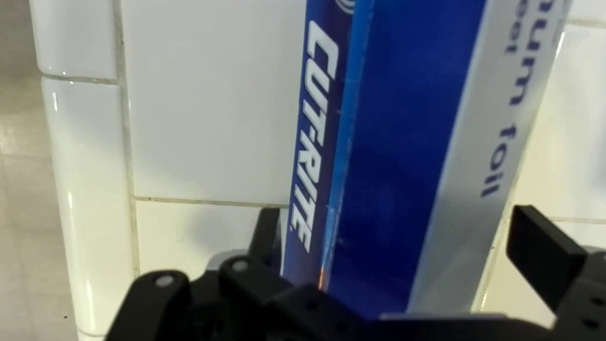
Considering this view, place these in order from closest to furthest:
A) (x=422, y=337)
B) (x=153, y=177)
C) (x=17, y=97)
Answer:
(x=422, y=337) → (x=153, y=177) → (x=17, y=97)

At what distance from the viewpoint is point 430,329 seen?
9.2 cm

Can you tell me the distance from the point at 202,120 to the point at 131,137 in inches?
1.48

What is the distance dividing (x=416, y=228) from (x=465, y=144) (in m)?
0.032

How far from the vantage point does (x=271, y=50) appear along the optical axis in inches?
8.16

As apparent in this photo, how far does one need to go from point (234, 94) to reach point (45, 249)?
1.322 meters

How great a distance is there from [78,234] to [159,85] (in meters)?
0.098

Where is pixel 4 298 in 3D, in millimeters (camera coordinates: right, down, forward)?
(-916, 394, 1345)

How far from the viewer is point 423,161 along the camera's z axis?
4.99 inches

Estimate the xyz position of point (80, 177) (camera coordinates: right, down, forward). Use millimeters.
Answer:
(-117, 4, 227)

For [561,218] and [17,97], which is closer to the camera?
[561,218]

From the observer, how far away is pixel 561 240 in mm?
125

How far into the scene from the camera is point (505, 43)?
110mm

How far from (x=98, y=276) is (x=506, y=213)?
0.242 meters

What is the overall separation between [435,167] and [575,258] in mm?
47

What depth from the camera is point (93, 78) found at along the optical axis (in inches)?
8.20

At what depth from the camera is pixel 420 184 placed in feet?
0.425

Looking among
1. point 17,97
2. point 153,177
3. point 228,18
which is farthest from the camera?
point 17,97

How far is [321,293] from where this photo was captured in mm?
95

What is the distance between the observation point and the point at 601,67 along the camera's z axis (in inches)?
8.63

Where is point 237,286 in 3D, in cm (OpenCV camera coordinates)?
(-1.6, 2.9, 10.7)

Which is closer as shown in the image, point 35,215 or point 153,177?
point 153,177

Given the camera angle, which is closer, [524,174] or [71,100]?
[71,100]
